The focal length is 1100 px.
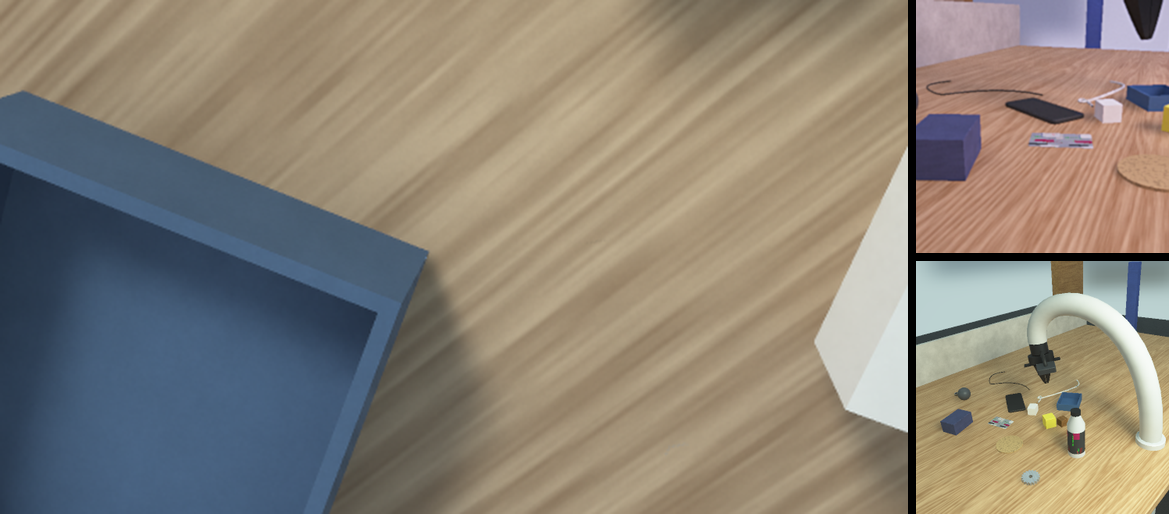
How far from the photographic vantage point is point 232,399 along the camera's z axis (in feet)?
0.728

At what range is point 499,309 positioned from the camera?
8.33 inches

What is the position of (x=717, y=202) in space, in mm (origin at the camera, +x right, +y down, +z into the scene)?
(48, -10, 199)

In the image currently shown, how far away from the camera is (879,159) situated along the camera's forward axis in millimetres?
193

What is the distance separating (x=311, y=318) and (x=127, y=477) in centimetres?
5.5

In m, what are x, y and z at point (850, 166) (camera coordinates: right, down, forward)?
(0.071, -0.016, 0.194)

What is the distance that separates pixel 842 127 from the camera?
19.2cm

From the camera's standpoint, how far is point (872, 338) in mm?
176

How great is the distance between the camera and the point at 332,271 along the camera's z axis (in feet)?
0.606

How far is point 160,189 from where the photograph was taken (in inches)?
7.50

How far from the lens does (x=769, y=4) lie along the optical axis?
0.188 m

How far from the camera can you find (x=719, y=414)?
0.695 feet

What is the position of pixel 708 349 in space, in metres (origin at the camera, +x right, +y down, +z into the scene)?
(0.048, 0.018, 0.208)
